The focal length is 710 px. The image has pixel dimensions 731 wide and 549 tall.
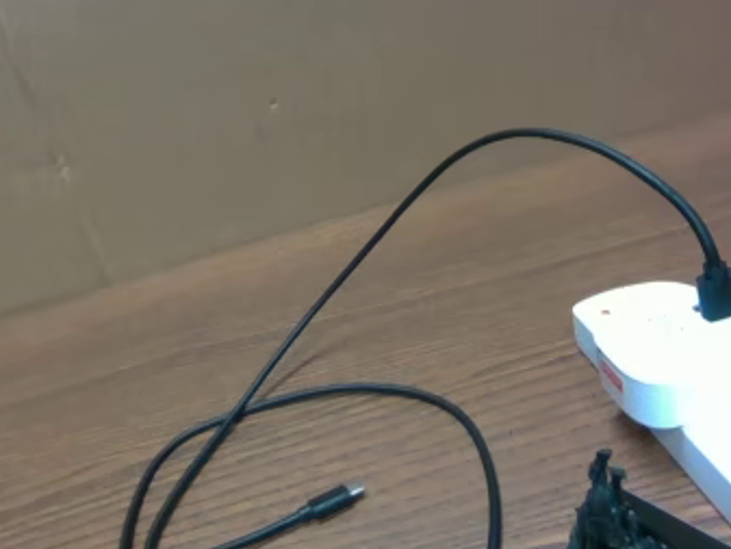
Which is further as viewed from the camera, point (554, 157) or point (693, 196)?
point (554, 157)

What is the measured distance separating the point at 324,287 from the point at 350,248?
0.060m

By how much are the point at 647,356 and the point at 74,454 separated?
0.321 m

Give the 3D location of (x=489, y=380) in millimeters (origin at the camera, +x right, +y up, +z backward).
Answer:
(65, -57, -401)

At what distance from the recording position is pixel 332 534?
1.078 feet

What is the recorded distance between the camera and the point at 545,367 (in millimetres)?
401

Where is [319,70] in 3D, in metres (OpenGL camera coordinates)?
(-0.039, 0.170, -0.587)

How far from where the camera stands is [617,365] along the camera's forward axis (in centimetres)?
32.3

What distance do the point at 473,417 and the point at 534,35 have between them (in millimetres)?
362

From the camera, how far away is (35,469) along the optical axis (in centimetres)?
41.2

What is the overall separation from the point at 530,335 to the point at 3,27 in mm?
461

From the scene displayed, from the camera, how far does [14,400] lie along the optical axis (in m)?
0.487

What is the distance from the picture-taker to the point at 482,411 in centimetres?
38.2

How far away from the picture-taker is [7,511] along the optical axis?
0.383 m

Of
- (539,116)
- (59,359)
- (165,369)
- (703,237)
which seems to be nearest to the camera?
(703,237)

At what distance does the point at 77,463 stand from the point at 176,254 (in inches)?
10.42

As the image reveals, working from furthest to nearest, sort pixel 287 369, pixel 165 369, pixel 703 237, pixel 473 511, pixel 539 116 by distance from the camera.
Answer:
pixel 539 116 > pixel 165 369 > pixel 287 369 > pixel 473 511 > pixel 703 237

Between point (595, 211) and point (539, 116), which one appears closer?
point (595, 211)

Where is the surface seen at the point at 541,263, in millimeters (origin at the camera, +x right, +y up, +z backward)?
(113, 8, -495)

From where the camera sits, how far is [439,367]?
1.376ft

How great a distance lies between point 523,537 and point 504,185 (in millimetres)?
359

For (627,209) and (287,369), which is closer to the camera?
(287,369)

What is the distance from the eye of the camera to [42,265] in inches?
24.33
